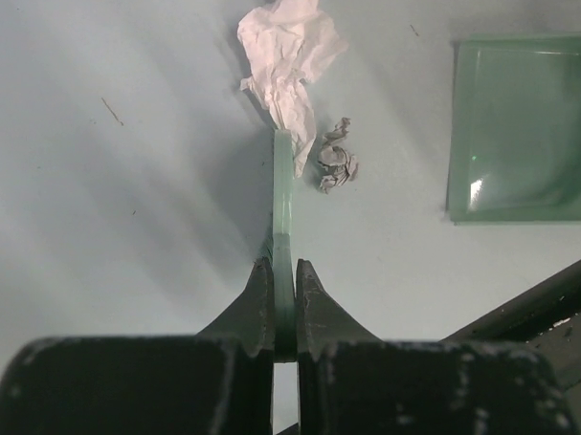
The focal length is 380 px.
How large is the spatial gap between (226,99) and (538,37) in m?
0.244

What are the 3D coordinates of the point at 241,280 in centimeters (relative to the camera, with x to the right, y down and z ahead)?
(-4.2, 5.4, 32.1)

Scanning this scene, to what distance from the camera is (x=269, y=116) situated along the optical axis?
29.3 cm

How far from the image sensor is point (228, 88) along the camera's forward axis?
28.9 cm

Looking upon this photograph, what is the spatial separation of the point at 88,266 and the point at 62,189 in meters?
0.067

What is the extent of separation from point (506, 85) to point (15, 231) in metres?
0.416

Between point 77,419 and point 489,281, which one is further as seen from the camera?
point 489,281

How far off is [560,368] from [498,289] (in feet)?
0.323

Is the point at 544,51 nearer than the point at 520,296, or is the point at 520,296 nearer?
the point at 544,51

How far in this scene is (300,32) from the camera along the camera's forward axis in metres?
0.273

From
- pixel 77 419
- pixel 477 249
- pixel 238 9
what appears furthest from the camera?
pixel 477 249

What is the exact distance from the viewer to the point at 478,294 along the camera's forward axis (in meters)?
0.325

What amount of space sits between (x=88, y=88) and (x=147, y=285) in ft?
0.542

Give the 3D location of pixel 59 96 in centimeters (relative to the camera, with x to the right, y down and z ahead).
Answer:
(-17.9, -9.5, 28.9)

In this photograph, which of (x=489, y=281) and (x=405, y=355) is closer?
(x=405, y=355)

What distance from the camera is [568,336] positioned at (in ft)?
1.080

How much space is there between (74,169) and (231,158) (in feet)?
0.418

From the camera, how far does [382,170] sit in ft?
0.992

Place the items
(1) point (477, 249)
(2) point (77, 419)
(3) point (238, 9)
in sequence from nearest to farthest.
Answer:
(2) point (77, 419)
(3) point (238, 9)
(1) point (477, 249)

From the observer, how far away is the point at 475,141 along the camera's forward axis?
29.8cm

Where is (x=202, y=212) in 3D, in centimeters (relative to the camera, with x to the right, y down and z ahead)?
(-7.3, -0.4, 30.8)

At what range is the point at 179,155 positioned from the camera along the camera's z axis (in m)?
0.299

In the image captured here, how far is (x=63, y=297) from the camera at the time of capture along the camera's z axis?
0.322m
